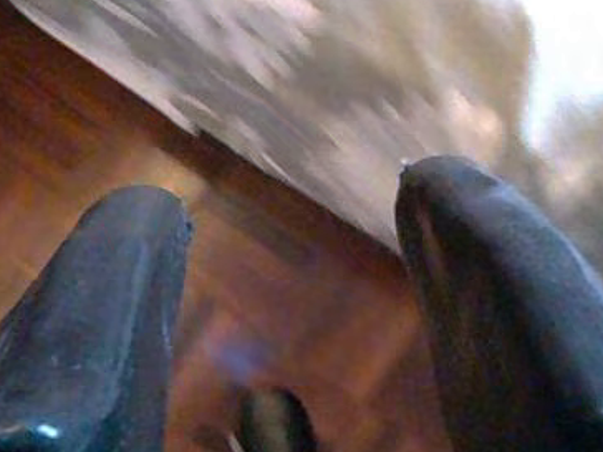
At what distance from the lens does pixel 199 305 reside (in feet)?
2.217

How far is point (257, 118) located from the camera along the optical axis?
43.1cm

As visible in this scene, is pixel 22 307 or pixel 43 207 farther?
pixel 43 207

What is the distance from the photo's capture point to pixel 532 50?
0.269 meters

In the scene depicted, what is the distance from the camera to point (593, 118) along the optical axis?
0.275m

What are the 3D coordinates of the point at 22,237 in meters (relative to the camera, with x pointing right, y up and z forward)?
(-0.291, -0.012, 0.685)

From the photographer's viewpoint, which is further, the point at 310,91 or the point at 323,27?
the point at 310,91

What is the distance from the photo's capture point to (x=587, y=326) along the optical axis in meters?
0.061

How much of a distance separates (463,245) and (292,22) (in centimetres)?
24.9

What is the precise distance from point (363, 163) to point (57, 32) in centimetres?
26.6

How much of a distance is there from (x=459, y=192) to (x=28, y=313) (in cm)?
5.2

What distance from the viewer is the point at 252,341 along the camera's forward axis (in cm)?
67.5

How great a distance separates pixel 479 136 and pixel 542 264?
250 mm

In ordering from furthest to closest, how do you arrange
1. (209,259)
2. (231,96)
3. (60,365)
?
(209,259)
(231,96)
(60,365)

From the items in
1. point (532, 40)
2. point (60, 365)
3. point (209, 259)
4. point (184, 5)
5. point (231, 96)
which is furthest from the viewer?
point (209, 259)

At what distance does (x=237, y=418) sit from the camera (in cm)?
66.4

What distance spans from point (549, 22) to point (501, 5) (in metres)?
0.020

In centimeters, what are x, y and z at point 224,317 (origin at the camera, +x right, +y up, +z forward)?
(-8.0, -9.3, 67.5)

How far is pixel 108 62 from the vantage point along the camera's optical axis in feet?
1.654

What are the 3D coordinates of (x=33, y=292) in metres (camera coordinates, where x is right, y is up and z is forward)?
(-0.028, -0.007, 0.068)

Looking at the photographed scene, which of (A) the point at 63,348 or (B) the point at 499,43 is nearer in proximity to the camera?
(A) the point at 63,348

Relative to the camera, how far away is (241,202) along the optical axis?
0.680 metres

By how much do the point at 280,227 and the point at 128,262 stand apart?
1.998 ft
